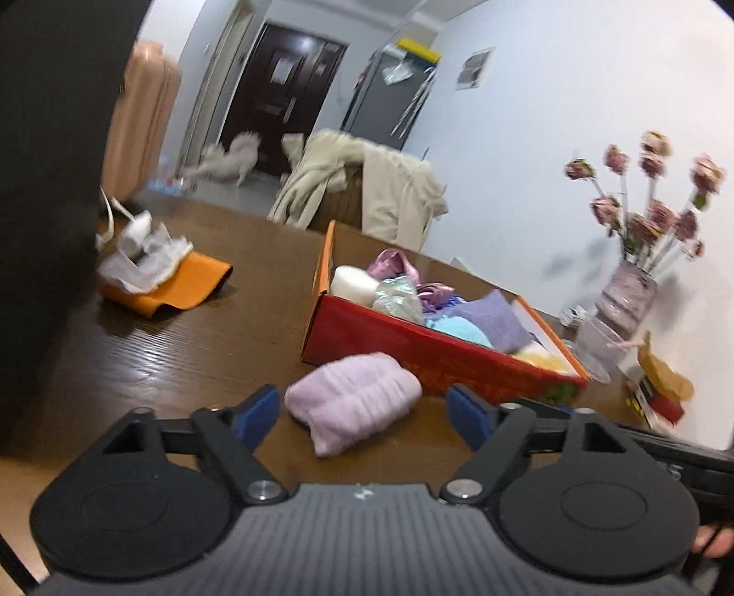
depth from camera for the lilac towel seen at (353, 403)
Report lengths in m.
Looks like 0.218 m.
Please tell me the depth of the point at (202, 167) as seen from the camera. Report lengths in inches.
I'd estimate 120.8 in.
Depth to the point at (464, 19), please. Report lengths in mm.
Maybe 2160 mm.
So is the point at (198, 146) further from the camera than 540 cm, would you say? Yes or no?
No
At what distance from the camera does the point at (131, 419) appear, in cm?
7.9 cm, roughly.
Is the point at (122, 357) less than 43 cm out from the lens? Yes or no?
Yes
